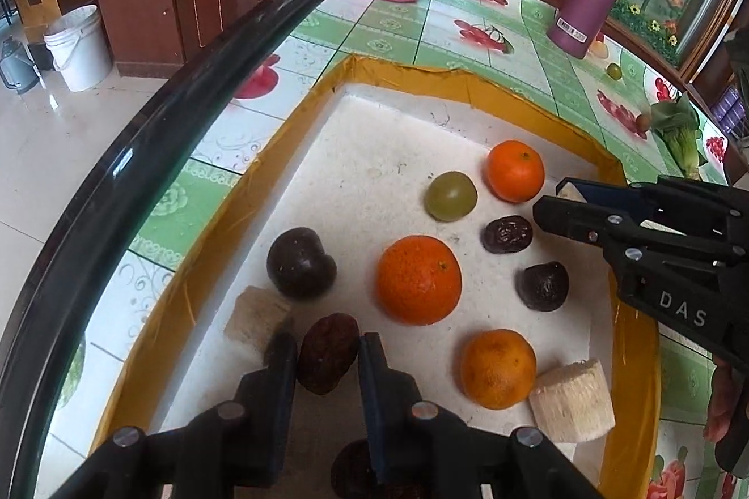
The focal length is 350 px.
> Would panning the wrist camera slightly right bring the small orange at pixel x=515, y=170 nearer the image centre?
yes
> If a strip of tape covers one side edge of the picture far enough to hide the small orange at pixel x=515, y=170 but not the dark red date, which edge is it on: left or right?
right
